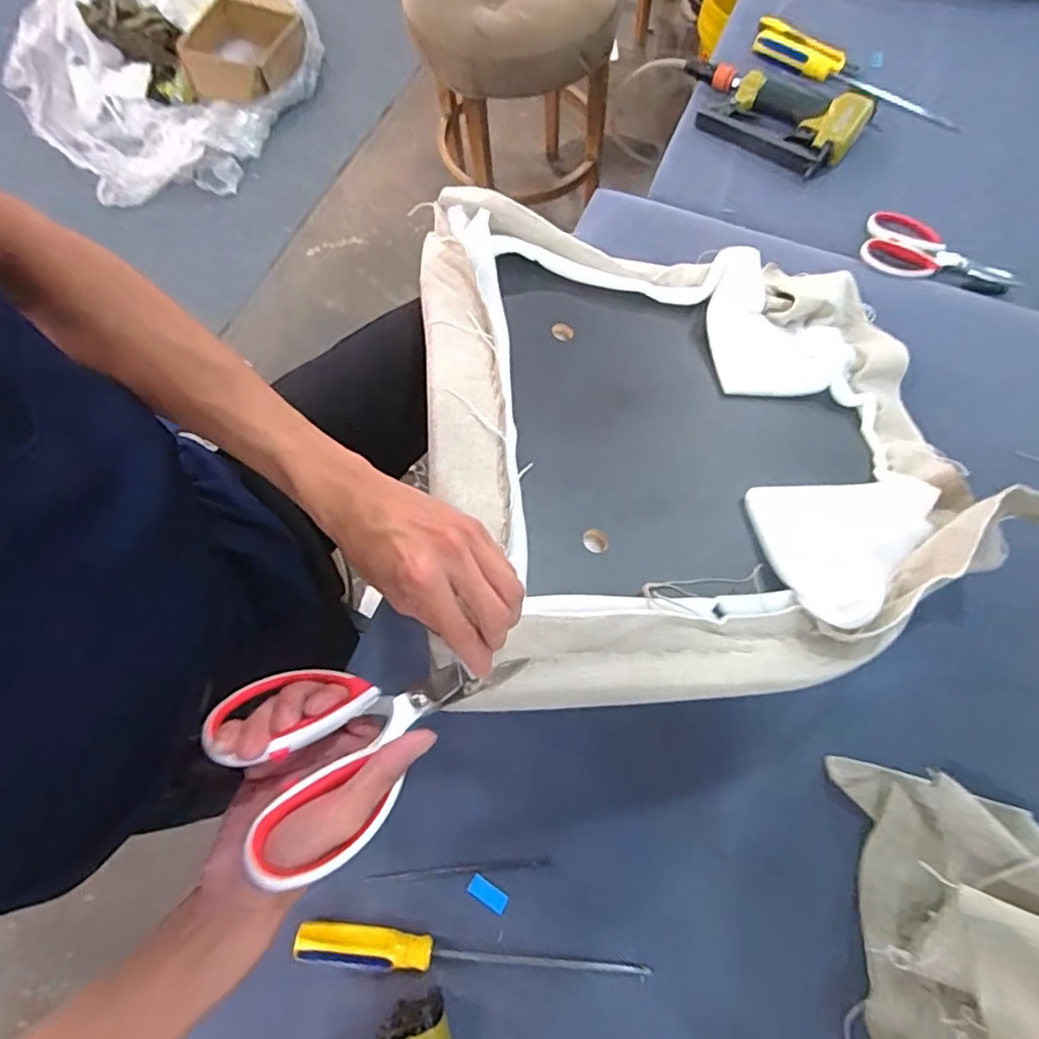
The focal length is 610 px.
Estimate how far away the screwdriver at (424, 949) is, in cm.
50.7
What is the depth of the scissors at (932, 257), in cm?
73.9
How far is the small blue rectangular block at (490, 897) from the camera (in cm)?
53.5
